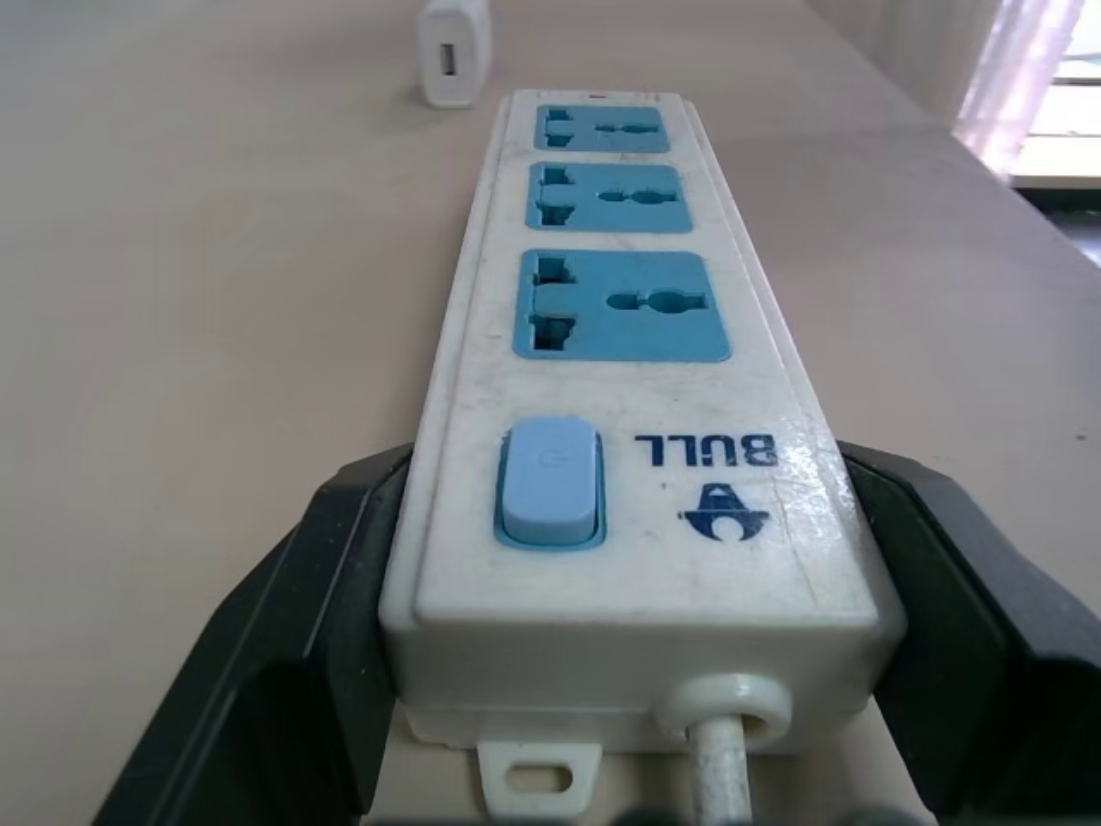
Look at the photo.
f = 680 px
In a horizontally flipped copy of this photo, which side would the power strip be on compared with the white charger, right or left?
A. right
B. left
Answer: B. left
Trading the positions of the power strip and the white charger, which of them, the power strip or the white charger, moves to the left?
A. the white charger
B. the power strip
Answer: B. the power strip
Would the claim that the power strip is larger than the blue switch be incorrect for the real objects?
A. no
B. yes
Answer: A. no
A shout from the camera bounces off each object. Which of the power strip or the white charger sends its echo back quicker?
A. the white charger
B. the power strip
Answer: B. the power strip
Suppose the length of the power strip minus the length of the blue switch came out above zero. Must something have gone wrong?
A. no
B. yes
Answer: A. no
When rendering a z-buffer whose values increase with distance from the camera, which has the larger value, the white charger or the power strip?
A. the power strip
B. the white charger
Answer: B. the white charger
